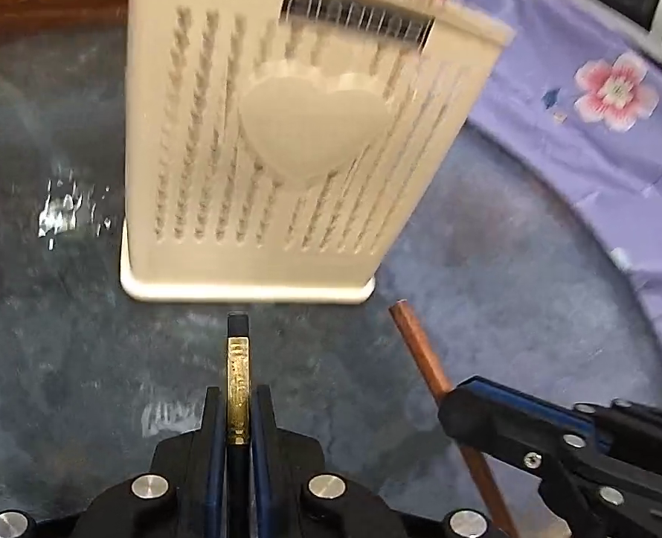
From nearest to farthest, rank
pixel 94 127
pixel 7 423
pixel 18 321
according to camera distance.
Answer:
1. pixel 7 423
2. pixel 18 321
3. pixel 94 127

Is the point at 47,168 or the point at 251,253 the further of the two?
the point at 47,168

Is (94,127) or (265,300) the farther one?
(94,127)

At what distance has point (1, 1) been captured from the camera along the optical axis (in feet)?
1.498

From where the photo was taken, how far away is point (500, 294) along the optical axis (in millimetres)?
305

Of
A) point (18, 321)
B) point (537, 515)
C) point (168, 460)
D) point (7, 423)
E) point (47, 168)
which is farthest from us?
point (47, 168)

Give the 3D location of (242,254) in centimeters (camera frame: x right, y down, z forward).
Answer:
(-4.0, -0.7, 20.3)

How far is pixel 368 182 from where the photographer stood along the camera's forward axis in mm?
190

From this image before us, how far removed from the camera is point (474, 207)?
383 mm

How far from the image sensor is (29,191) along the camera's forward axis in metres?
0.228

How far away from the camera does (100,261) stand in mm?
211

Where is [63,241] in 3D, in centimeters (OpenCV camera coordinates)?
(-14.0, -1.6, 21.1)

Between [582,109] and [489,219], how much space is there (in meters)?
0.510

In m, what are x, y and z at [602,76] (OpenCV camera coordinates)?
(0.513, -0.343, 0.674)

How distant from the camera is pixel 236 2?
0.119 meters

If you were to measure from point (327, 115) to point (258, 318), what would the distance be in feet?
0.347

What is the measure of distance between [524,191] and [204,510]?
1.531 feet

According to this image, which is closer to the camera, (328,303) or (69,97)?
(328,303)

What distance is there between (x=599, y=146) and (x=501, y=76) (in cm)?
20.5

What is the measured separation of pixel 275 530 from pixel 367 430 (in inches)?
5.17

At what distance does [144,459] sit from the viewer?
151mm

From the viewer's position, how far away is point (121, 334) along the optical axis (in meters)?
0.186

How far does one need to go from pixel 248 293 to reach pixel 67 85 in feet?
0.919
